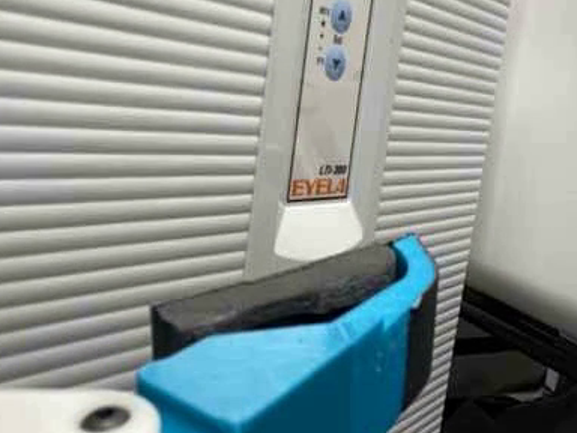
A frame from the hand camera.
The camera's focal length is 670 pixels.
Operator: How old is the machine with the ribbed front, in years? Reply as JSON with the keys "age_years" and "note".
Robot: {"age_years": null, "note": "The photo doesn't show how old the machine is."}
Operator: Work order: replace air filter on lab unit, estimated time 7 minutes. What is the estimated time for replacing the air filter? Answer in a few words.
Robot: 7 minutes.
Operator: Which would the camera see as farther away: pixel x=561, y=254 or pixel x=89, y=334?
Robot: Pixel x=561, y=254 is the more distant one.
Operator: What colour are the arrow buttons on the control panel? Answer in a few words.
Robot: Light blue.
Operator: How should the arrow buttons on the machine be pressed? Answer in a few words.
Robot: Gently, one at a time.
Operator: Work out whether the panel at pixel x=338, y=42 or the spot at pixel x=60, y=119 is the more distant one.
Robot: That would be the panel.
